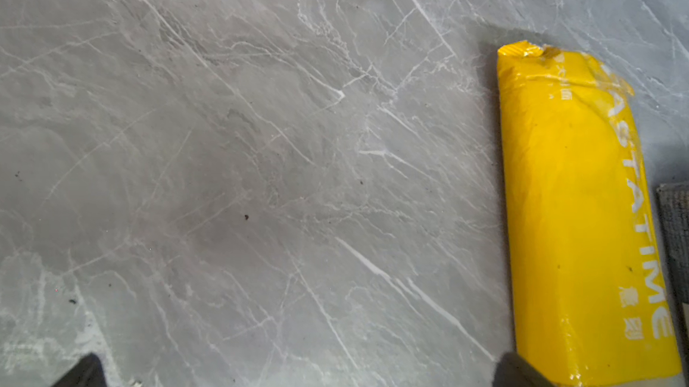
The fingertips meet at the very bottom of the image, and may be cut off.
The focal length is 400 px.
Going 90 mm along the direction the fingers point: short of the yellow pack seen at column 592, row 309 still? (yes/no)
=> no
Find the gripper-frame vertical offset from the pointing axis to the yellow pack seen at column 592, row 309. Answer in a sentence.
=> Go 57 mm down.
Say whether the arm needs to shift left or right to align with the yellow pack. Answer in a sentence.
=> For the yellow pack, it's right.
